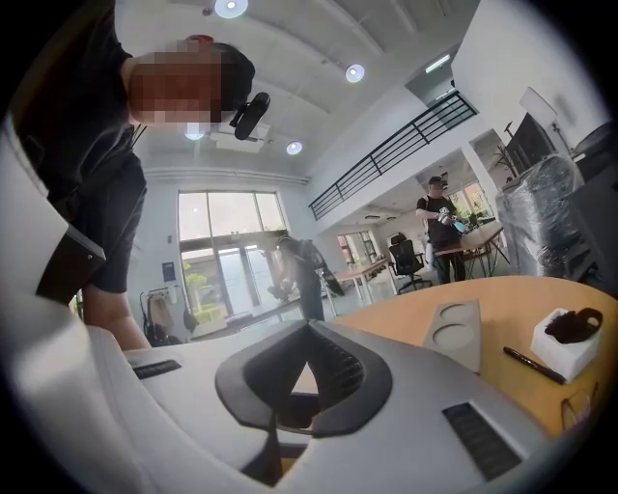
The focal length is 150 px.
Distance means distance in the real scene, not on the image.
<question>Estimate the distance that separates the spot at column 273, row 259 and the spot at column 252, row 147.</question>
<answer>4.46 m</answer>
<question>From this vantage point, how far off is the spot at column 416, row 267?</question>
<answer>2.80 m</answer>
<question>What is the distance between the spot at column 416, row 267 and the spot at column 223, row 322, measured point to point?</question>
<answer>3.70 m</answer>
